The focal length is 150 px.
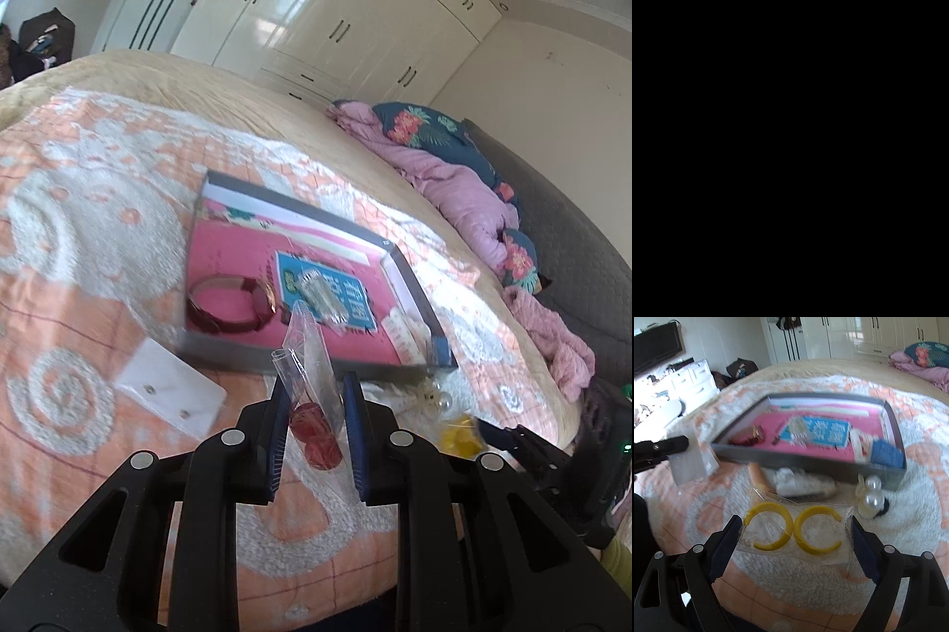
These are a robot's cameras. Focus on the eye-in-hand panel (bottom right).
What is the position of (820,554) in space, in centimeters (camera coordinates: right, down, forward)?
(1.8, 5.0, 8.6)

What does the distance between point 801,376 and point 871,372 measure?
0.45 meters

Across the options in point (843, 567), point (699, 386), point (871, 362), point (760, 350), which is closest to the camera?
point (843, 567)

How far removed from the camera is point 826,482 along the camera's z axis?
0.16m

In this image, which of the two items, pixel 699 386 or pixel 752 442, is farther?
pixel 699 386

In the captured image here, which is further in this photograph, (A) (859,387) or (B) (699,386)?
(B) (699,386)

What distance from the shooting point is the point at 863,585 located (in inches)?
3.84

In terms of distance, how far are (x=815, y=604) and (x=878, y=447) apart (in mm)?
173

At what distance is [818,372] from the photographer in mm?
671

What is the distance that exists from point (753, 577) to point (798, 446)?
0.645 feet

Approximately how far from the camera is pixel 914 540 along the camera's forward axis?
10.9cm

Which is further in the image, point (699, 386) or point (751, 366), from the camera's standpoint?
point (751, 366)

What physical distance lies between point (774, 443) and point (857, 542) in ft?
0.71

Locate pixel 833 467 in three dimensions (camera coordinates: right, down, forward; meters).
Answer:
(0.049, -0.008, 0.175)

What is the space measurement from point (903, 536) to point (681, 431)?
0.27 metres

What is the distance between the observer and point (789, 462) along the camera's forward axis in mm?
198

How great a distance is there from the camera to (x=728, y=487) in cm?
21.2

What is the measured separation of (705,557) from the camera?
0.06 m

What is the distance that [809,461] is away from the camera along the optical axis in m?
0.18

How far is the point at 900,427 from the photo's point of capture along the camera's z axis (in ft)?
0.80

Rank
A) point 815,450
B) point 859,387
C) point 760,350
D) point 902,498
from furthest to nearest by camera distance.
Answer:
point 760,350
point 859,387
point 815,450
point 902,498

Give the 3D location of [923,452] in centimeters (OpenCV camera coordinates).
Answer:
(22.1, -3.9, 18.3)

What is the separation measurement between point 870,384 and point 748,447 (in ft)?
1.33
